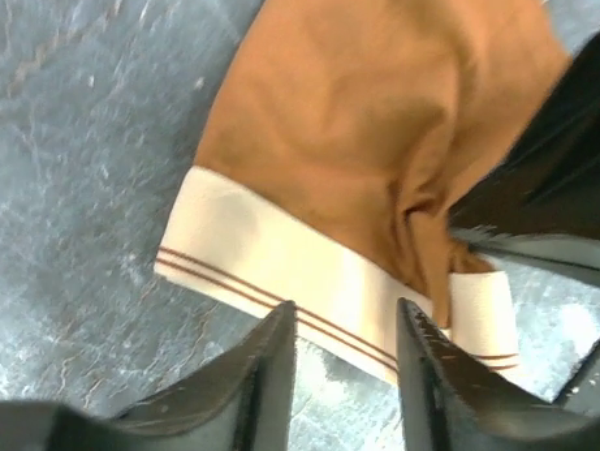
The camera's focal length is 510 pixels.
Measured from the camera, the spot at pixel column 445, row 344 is 10.4 cm away.
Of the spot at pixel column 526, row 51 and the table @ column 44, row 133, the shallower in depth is the table @ column 44, row 133.
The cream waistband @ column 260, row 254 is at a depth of 17.9 cm.
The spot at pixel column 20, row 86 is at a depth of 16.0 cm.
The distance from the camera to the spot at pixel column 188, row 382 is 9.0 cm.
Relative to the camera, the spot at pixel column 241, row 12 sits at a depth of 19.1 cm.
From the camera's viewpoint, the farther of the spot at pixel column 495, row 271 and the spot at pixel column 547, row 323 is the spot at pixel column 547, row 323.
